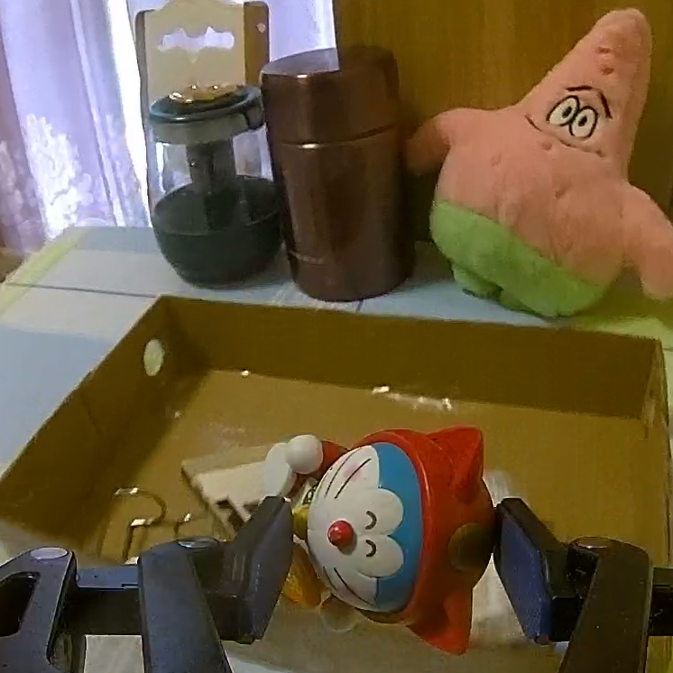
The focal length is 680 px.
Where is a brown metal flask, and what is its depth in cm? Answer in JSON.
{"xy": [332, 103], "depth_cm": 47.7}
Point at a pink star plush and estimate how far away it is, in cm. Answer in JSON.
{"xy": [538, 216], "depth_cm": 45.6}
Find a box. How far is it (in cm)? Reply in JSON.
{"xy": [567, 409], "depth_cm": 42.5}
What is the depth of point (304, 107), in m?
0.481
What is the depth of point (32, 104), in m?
1.554
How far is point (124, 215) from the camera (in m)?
1.671
